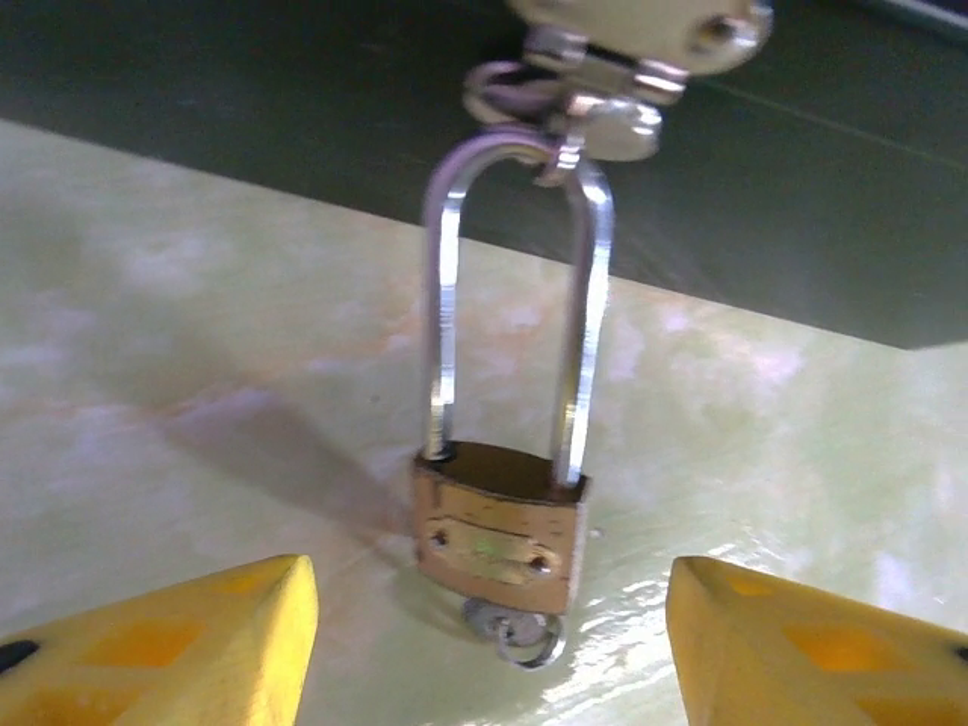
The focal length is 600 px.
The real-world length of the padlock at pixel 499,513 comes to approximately 6.8 cm.
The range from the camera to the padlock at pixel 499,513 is 8.7 cm.
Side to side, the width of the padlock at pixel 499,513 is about 2.4 cm.
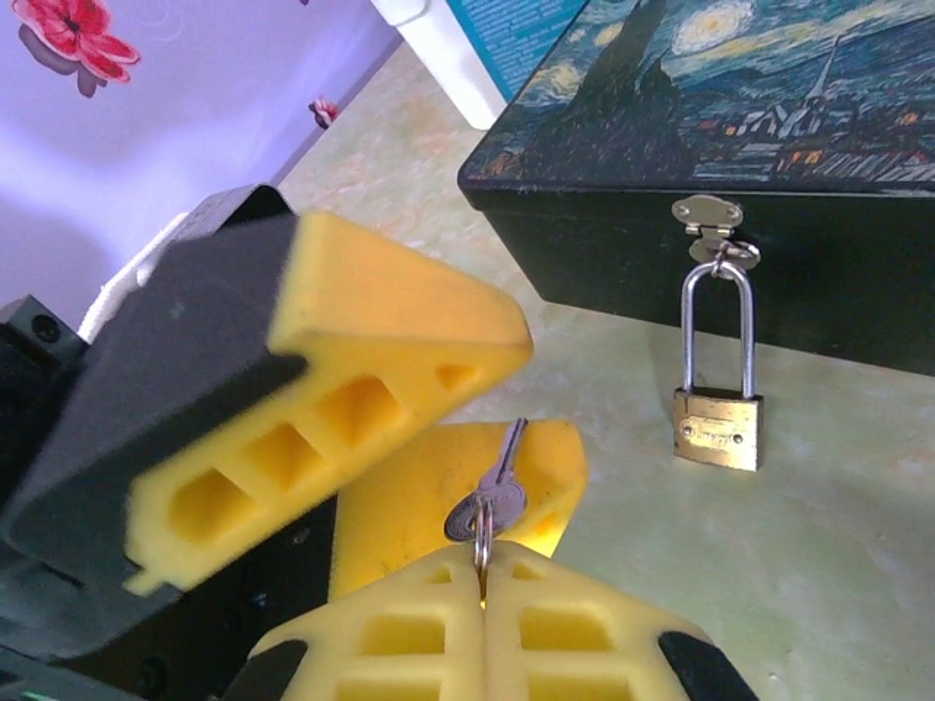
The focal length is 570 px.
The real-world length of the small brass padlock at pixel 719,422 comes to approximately 7.2 cm.
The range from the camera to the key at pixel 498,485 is 10.6 cm.
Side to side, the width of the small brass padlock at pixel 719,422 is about 2.3 cm.
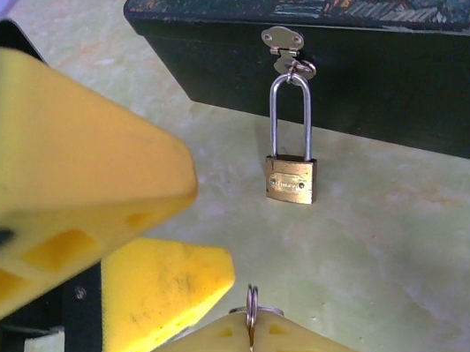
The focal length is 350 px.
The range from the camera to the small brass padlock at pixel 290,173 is 19.7 cm.
